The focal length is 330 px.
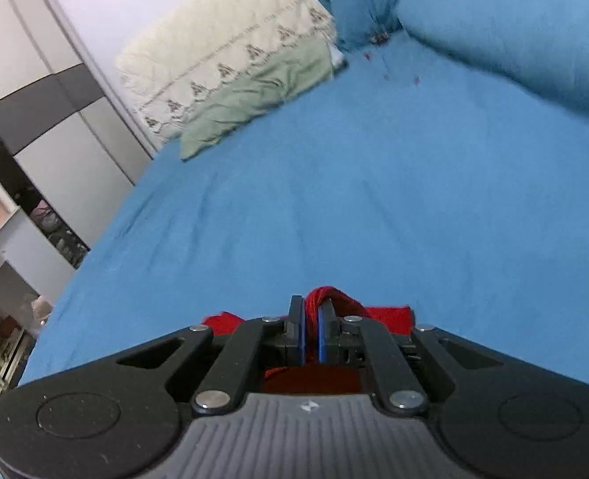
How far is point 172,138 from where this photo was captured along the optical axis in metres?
1.368

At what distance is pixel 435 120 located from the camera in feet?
1.528

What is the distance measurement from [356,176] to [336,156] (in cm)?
10.5

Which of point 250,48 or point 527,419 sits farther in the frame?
point 250,48

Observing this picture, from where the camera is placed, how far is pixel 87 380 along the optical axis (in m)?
0.059

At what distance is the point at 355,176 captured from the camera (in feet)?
1.529

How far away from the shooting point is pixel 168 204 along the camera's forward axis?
33.84 inches

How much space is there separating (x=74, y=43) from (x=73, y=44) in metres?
0.016

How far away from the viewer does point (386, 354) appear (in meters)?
0.075

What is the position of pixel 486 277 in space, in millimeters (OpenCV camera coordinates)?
(154, 31, 231)

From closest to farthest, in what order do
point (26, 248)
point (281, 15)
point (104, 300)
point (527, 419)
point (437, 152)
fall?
point (527, 419)
point (437, 152)
point (104, 300)
point (26, 248)
point (281, 15)

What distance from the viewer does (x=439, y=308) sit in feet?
0.783

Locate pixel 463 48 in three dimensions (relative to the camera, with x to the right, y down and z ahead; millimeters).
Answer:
(290, -331, 443)

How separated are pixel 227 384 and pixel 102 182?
1.538 metres

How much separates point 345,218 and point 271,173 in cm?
29.0

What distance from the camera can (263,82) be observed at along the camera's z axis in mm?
992

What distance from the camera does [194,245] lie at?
0.576 m

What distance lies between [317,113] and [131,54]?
3.520 feet

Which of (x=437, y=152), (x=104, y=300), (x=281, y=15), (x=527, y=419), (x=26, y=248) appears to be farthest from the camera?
(x=281, y=15)

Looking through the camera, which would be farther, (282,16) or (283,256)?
(282,16)

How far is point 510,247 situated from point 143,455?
28.4 cm

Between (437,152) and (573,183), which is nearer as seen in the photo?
(573,183)

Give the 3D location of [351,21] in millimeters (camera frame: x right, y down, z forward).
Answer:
(195, -773, 962)
